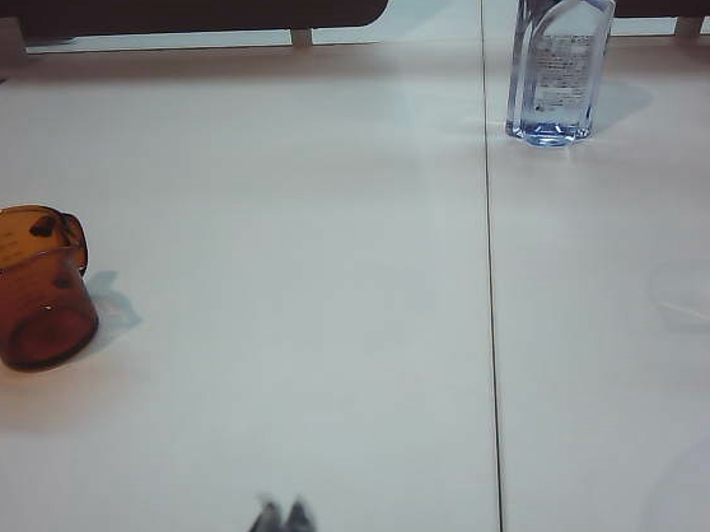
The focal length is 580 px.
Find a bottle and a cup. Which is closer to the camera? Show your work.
Bottle: pixel (559, 61), depth ≈ 38.6 cm
Cup: pixel (19, 287), depth ≈ 25.8 cm
Compare the depths: 25.8 < 38.6
Closer to the camera: cup
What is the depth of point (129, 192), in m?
0.423
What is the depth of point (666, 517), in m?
0.205
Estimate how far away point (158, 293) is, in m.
0.328
